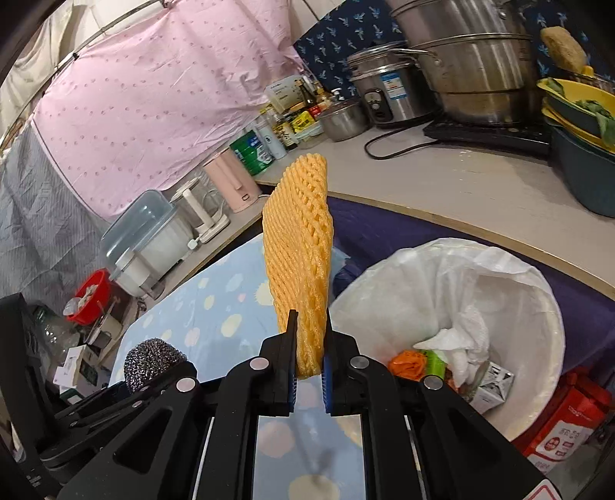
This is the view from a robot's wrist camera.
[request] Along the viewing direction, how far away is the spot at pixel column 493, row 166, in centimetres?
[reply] 28.5 cm
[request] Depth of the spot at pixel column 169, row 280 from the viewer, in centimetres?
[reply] 78.5 cm
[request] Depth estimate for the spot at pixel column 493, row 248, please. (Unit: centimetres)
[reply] 20.9 cm
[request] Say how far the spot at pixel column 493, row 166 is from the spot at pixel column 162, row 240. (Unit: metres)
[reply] 0.979 m
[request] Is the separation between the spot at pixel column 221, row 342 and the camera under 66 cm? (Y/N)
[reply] Y
